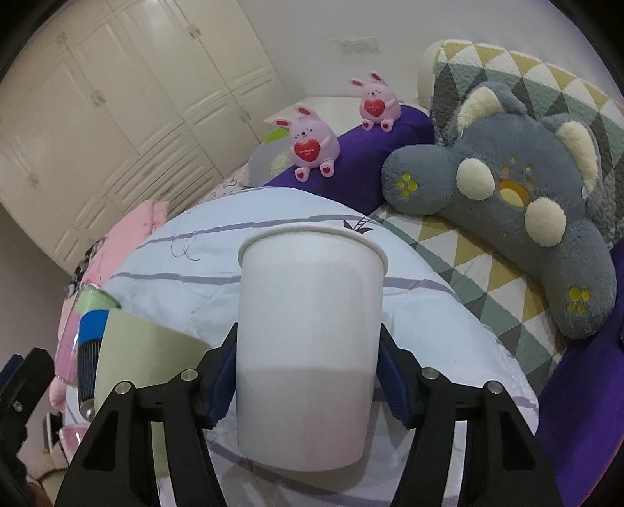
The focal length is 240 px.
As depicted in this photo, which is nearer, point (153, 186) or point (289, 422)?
point (289, 422)

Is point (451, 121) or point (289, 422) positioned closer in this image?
point (289, 422)

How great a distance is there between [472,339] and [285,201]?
197 millimetres

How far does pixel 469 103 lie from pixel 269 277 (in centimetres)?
59.5

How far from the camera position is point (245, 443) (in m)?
0.073

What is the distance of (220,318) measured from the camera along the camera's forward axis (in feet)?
0.564

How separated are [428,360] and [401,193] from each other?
504 mm

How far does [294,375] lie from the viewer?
73 millimetres

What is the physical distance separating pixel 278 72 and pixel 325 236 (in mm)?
1952

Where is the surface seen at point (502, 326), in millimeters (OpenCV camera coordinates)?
(381, 115, 349)

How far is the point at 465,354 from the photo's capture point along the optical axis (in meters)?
0.102

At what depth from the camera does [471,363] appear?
9.8 cm

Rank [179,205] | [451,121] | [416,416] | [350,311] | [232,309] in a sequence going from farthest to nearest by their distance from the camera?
[179,205], [451,121], [232,309], [350,311], [416,416]

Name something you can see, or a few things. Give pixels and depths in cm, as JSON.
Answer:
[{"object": "white paper cup", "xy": [310, 343], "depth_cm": 7.6}]

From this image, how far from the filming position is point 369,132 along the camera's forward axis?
52.3 centimetres

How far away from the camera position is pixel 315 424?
0.221ft

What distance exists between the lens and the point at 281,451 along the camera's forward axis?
6.4 centimetres

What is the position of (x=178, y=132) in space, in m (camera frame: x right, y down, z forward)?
(-0.913, -0.950, 1.323)
